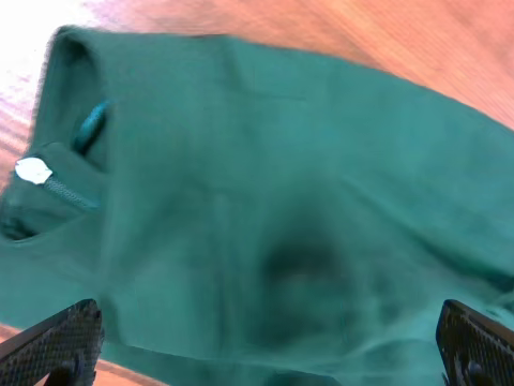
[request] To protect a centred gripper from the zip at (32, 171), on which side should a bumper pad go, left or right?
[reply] left
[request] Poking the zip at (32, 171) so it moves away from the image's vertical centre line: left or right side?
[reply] right
